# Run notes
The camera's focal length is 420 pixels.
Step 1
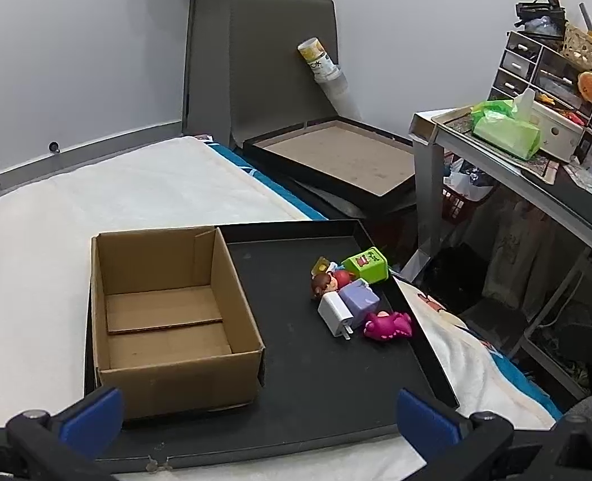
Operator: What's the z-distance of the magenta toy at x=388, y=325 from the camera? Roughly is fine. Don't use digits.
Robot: five hundred twenty-four millimetres
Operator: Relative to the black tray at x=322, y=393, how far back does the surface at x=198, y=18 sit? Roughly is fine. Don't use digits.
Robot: one thousand one hundred seventy-four millimetres
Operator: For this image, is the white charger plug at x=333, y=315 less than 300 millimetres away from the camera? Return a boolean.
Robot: false
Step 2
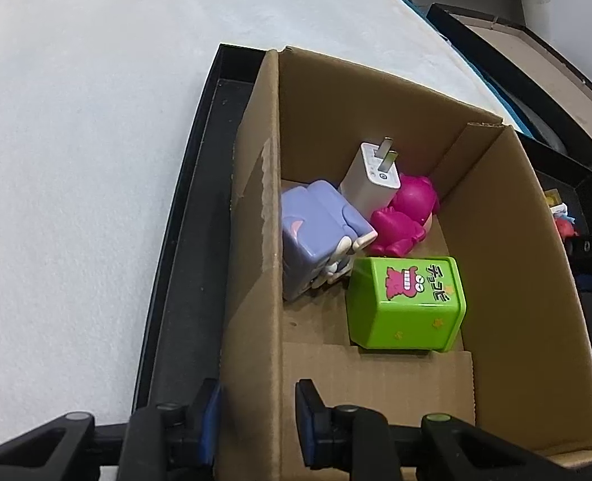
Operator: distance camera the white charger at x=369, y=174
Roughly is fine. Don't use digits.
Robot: two hundred thirty-two millimetres
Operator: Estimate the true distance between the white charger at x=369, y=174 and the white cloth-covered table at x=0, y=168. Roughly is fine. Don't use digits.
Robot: two hundred forty-one millimetres
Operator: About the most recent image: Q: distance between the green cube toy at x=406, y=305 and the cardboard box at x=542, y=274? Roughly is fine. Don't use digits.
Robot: eighty millimetres
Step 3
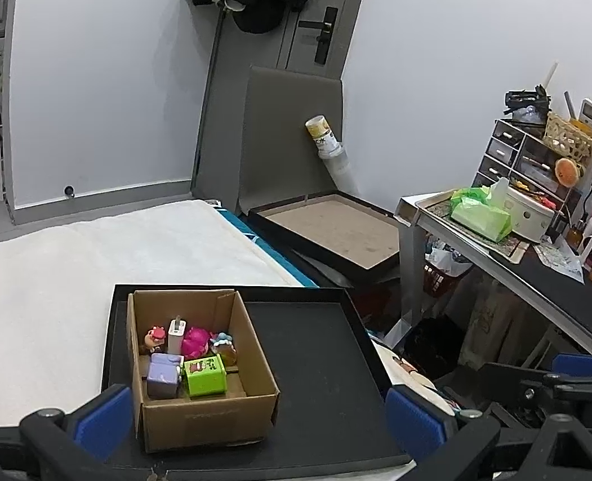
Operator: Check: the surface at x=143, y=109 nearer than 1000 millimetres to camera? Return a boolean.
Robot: false
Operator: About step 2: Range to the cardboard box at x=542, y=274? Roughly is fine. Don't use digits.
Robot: one hundred ninety-six millimetres
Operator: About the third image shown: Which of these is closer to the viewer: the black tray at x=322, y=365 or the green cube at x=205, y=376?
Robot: the green cube
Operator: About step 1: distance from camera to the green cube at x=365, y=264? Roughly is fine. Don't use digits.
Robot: five hundred eighty-two millimetres
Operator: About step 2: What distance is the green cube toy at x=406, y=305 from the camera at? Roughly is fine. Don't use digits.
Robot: one hundred ninety-seven millimetres
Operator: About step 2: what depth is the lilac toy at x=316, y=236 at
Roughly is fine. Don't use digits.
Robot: one hundred ninety-seven millimetres
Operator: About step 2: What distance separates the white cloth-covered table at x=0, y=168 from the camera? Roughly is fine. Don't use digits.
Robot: two hundred thirty-two millimetres
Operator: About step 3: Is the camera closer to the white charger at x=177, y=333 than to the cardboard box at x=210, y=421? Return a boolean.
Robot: false
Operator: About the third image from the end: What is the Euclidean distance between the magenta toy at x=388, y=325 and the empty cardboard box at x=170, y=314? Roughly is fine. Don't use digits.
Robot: two hundred seventy-seven millimetres
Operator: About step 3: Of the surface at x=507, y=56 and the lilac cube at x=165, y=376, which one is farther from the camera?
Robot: the surface at x=507, y=56
